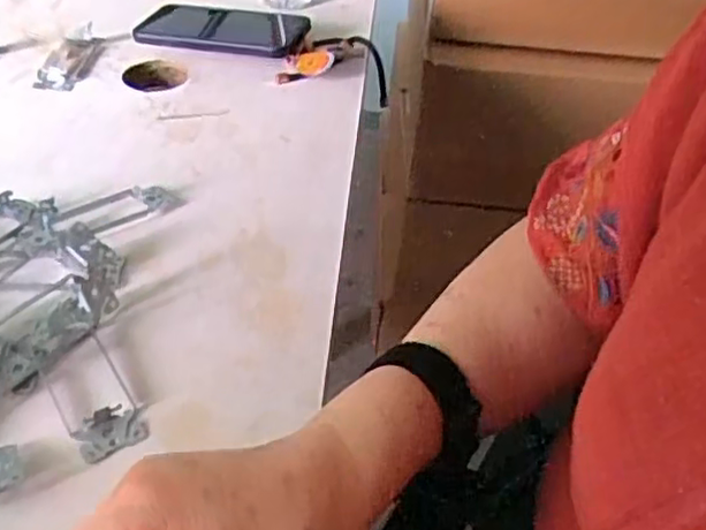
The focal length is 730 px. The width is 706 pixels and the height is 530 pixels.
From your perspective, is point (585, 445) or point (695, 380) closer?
point (695, 380)

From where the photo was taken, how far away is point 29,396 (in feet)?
1.299

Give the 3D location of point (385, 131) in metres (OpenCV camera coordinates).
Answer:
(0.056, -0.234, 1.292)

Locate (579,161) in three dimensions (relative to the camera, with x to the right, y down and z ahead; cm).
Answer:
(12.4, -5.6, 40.3)

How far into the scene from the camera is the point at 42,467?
366 millimetres

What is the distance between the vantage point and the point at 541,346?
362 mm

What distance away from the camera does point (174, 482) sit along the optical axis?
265 millimetres

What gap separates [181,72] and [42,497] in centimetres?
44.6

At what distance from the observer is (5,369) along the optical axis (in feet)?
1.343

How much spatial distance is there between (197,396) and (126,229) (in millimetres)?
152

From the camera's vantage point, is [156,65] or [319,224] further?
[156,65]

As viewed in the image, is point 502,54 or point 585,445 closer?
point 585,445

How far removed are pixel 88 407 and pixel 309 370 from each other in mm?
123

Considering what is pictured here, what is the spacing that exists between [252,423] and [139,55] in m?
0.432

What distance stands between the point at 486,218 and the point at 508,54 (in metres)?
0.268

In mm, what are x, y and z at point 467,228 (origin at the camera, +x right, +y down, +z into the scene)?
(172, -55, 1114)

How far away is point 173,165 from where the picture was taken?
58.1 centimetres

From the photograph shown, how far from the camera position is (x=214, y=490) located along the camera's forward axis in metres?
0.264

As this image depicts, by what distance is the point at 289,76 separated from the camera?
2.197ft

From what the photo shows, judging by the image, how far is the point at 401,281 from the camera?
1.182 metres

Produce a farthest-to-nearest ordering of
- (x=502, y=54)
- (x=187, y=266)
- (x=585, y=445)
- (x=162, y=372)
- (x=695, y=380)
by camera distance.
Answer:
(x=502, y=54) → (x=187, y=266) → (x=162, y=372) → (x=585, y=445) → (x=695, y=380)

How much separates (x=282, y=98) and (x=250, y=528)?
1.490 feet

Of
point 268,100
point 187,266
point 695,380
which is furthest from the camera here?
point 268,100
